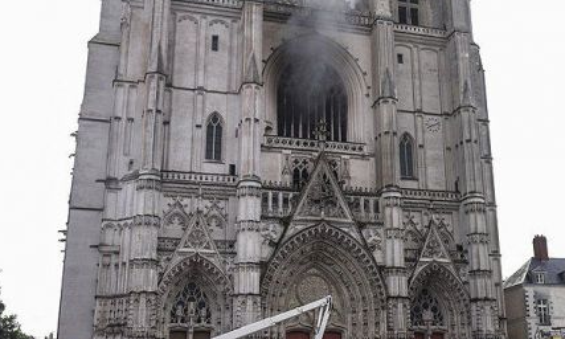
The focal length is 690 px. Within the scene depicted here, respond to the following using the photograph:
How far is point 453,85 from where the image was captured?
40.6 m

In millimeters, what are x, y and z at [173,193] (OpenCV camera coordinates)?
(-5427, 1231, 34588)

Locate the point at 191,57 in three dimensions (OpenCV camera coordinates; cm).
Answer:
(-494, -607, 3759)

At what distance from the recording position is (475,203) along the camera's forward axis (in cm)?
3697

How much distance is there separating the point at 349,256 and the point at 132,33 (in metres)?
16.8

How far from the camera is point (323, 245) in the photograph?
34908mm

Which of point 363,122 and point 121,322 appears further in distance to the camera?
point 363,122

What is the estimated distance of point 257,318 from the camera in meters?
31.7

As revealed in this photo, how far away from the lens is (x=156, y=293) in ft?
105

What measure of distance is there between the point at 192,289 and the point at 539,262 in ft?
92.0

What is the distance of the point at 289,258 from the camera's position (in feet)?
112

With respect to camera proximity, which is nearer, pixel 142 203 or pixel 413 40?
pixel 142 203

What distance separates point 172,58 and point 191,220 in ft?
30.2

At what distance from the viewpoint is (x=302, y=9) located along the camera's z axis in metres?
40.9

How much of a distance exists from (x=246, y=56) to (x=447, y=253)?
1496cm

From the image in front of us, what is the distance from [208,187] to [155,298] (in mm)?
6462

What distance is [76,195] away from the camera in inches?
1422

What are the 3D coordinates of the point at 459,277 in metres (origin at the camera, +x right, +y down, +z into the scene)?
(9.44, 5.74, 36.10)

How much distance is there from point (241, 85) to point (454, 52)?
13530 mm

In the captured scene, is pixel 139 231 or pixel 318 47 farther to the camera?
pixel 318 47

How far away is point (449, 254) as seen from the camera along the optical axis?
3626 centimetres
